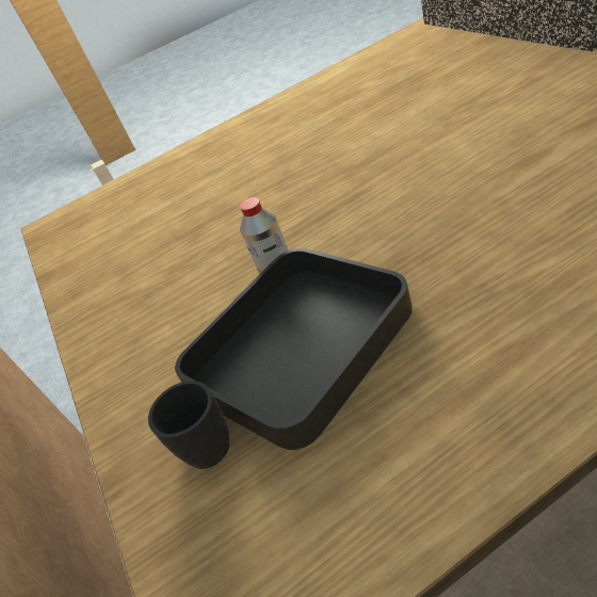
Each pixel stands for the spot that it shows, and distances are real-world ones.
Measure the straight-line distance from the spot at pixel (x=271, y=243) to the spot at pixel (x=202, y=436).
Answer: 13 inches
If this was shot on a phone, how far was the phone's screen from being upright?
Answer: 40 degrees
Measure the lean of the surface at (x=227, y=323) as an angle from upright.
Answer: 0 degrees
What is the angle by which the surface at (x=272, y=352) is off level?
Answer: 0 degrees
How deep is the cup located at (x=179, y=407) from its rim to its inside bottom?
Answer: 3 inches
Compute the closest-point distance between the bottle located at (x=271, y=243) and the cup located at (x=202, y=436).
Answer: 10 inches
